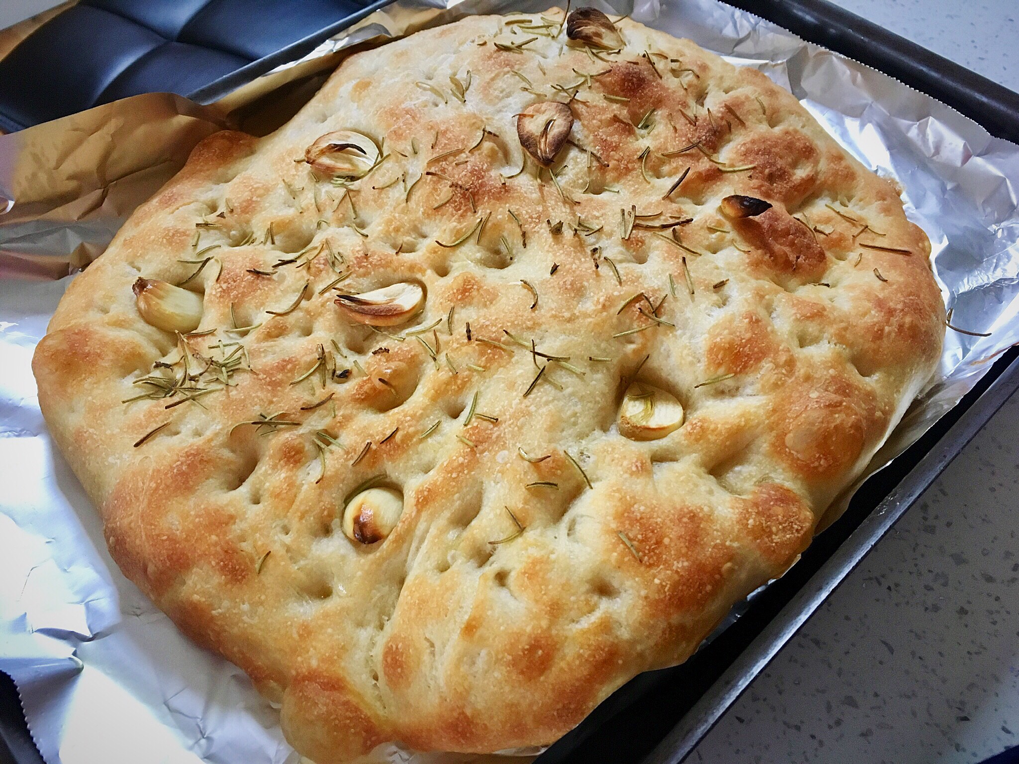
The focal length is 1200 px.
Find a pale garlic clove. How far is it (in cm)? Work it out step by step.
Location: (383, 303)
Edges: (341, 310), (424, 297)
Span in pixels = sqrt((424 - 341)^2 + (310 - 297)^2) = 84 px
True span: about 2.7 cm
Depth = focal length * true span / span in pixels = 1200 * 2.7 / 84 = 38.6 cm
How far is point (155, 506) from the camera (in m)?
0.371
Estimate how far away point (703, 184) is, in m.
0.422
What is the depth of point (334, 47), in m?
0.506
